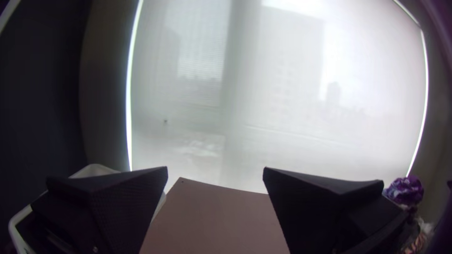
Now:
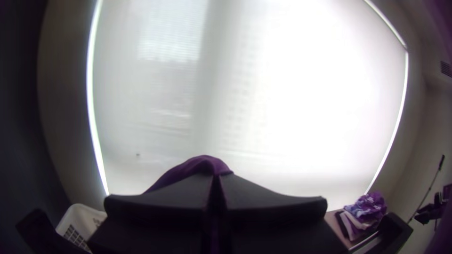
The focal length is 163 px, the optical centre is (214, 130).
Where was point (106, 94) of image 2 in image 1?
[142, 68]
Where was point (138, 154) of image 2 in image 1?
[165, 120]
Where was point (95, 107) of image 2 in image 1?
[132, 79]
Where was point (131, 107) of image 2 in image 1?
[164, 76]
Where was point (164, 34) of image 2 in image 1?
[193, 17]
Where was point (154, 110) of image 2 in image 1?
[184, 78]
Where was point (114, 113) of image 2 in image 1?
[148, 84]
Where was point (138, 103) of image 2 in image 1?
[170, 73]
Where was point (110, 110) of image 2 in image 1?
[145, 81]
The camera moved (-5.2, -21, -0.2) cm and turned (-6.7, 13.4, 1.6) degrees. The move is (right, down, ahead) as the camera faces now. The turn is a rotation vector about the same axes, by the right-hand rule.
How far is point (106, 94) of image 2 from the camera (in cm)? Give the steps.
In image 1: (142, 68)
Lens distortion: too large to triangulate
Depth by eye: about 54.4 cm
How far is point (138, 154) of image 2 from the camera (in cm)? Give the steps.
In image 1: (165, 120)
Lens distortion: too large to triangulate
Depth by eye: about 63.9 cm
